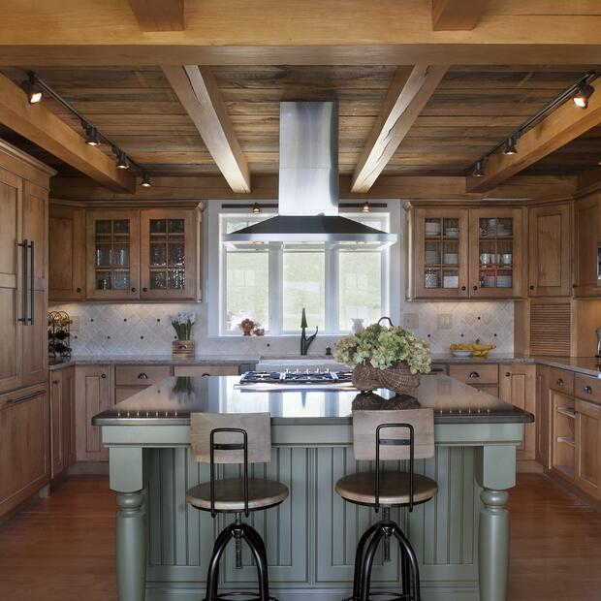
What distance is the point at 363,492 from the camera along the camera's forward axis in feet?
7.91

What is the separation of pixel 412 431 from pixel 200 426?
2.67 ft

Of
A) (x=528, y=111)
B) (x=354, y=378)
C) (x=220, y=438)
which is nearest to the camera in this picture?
(x=220, y=438)

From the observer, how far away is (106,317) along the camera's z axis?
5.83m

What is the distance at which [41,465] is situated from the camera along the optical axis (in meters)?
4.39

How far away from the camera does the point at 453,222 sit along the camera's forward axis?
5574 mm

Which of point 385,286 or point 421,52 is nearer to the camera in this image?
point 421,52

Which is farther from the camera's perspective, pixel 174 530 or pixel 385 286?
pixel 385 286

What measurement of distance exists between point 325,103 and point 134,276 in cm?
262

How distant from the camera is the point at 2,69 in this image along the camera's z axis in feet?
10.2

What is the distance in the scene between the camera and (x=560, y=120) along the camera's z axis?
369 centimetres

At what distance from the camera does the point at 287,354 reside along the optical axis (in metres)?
5.80

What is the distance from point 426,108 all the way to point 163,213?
2677 mm

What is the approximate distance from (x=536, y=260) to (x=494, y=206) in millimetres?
601

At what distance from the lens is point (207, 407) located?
8.73 ft

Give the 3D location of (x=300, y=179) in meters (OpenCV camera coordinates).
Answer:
(0.00, -0.78, 3.95)

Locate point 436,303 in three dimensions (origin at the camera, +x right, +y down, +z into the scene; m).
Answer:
(1.30, 0.03, 5.84)

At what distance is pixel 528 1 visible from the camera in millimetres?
2355

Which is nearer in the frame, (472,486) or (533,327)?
(472,486)

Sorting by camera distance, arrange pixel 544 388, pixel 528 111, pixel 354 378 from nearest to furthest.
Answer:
1. pixel 354 378
2. pixel 528 111
3. pixel 544 388

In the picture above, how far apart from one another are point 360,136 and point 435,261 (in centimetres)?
162

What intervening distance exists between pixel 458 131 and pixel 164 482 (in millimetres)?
3014

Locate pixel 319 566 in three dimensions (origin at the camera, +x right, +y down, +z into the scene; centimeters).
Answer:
(9, 126, 291)
